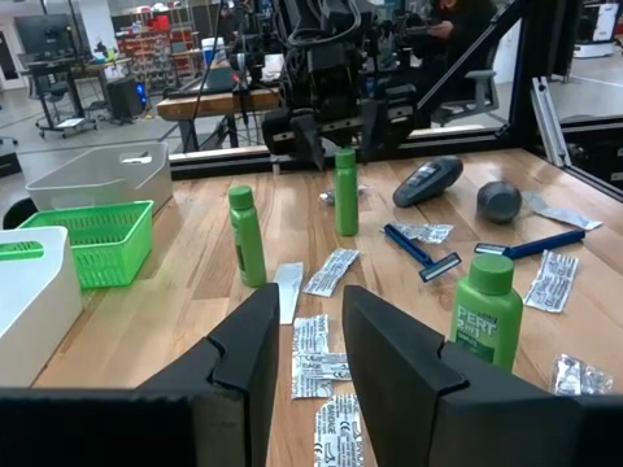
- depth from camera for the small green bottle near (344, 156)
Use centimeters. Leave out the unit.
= 45.1
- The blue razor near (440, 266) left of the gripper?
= no
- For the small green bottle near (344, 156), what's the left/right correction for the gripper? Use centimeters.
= 6.4 right
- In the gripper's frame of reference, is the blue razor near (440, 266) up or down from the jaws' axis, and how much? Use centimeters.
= 10.4 down
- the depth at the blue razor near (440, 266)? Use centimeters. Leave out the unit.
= 39.1
